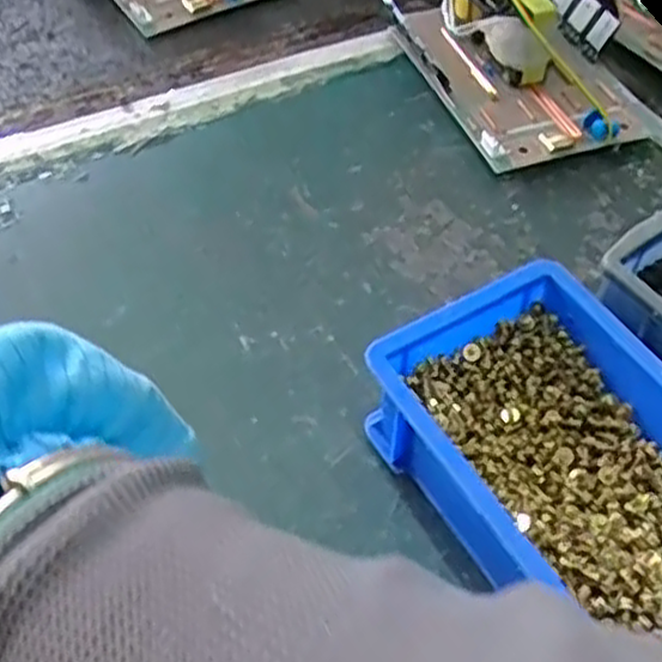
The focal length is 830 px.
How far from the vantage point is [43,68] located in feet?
1.682

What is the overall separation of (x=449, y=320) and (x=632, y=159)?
0.215m

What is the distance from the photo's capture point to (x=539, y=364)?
340 millimetres

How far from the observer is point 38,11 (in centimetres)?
55.4

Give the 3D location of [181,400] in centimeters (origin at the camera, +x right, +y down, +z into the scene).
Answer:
(-6.4, 3.0, 36.6)

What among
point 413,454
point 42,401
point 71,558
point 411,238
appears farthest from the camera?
point 411,238

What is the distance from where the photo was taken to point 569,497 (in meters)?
0.313

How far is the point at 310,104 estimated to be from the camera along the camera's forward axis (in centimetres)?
49.8

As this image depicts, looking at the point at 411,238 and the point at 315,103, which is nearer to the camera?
the point at 411,238

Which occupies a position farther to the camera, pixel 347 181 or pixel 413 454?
pixel 347 181

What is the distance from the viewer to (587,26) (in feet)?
1.700

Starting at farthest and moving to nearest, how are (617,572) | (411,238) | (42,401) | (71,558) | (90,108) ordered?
(90,108)
(411,238)
(617,572)
(42,401)
(71,558)

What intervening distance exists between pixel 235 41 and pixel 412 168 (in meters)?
0.165

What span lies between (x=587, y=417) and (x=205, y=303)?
0.595 feet

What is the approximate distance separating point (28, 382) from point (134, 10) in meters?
0.418

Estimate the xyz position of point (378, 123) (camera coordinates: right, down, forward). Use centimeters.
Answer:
(2.8, -12.3, 48.7)

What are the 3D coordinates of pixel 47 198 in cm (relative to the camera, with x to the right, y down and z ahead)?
(-14.9, -7.0, 43.9)

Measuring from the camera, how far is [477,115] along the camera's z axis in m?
0.477

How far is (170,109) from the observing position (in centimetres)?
48.7

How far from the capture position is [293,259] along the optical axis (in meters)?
0.417

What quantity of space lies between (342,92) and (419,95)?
47mm

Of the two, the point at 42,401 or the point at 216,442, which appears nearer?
the point at 42,401

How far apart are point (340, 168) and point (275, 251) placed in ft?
0.240
